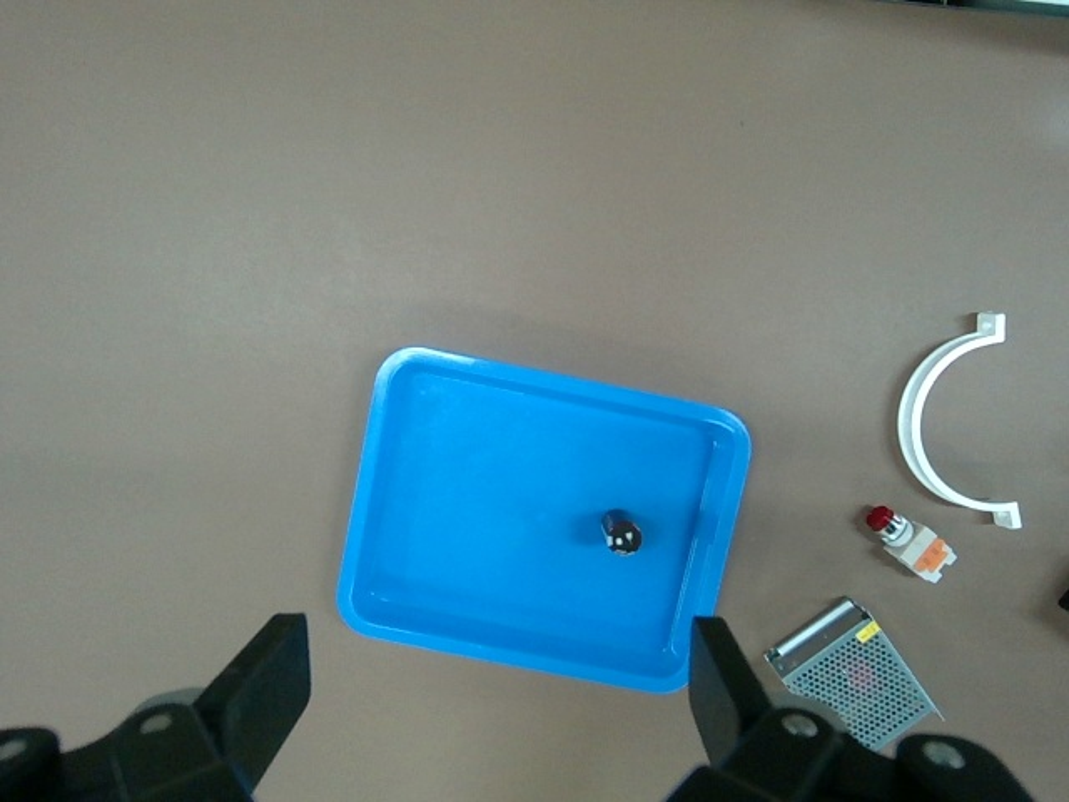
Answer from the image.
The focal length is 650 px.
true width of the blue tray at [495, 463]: 333 mm
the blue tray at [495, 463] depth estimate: 596 mm
